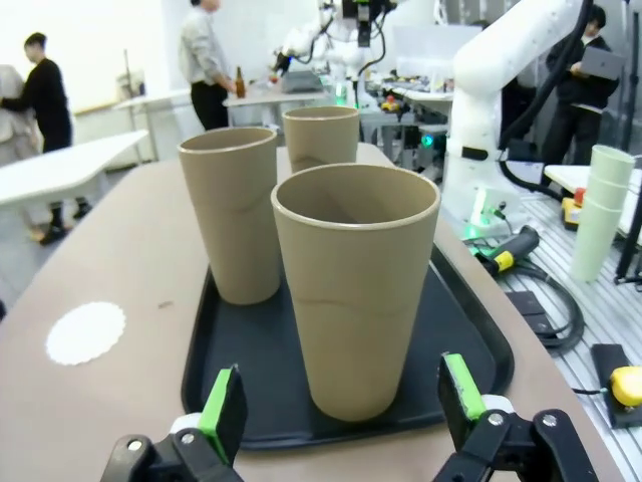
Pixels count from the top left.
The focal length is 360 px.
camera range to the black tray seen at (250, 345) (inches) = 12
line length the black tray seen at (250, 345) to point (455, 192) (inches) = 24
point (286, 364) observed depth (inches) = 11
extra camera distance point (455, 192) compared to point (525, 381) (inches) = 20
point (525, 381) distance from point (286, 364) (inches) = 8
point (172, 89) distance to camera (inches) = 130
